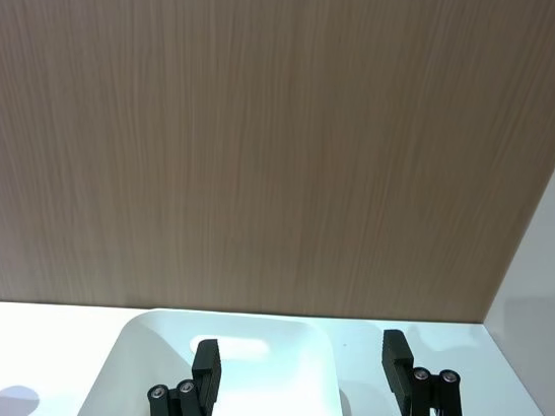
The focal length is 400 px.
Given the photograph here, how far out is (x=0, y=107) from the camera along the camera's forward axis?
42.0 cm

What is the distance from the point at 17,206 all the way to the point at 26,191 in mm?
25

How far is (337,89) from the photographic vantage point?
0.410 meters

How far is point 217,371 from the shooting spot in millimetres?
150

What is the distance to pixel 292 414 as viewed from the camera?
414 mm

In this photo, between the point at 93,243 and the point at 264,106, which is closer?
the point at 264,106

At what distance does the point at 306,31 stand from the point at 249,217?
21.4 cm

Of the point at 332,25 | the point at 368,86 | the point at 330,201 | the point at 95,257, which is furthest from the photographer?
the point at 95,257

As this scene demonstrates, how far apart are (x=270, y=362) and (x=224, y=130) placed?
248 millimetres

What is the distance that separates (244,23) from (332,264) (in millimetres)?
300

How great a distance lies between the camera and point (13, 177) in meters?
0.455

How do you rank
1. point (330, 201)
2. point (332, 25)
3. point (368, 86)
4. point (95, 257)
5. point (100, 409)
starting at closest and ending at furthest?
point (100, 409), point (332, 25), point (368, 86), point (330, 201), point (95, 257)

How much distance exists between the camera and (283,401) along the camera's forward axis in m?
0.421

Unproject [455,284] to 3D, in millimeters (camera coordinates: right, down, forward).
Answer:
(243, 105, 534)

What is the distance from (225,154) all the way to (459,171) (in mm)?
266

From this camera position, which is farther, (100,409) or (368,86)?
(368,86)

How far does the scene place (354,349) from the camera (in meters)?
0.516

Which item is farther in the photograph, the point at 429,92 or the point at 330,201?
the point at 330,201

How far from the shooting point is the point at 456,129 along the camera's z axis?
42.8 cm

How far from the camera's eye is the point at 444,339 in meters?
0.542

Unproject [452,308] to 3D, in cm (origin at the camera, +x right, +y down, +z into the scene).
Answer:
(25.0, 14.5, 55.6)

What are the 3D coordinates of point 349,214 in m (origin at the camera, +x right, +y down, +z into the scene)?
(0.087, 0.008, 0.481)

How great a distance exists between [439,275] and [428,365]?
0.388 feet
